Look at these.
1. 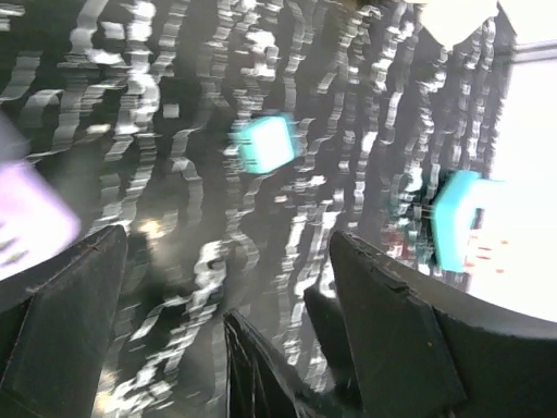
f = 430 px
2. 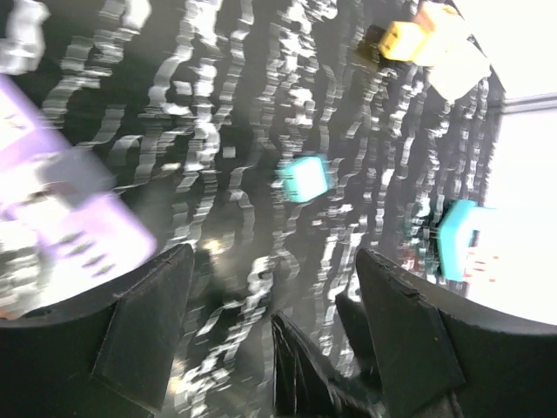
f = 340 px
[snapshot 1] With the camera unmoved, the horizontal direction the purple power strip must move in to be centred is right.
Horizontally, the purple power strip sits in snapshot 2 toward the left.
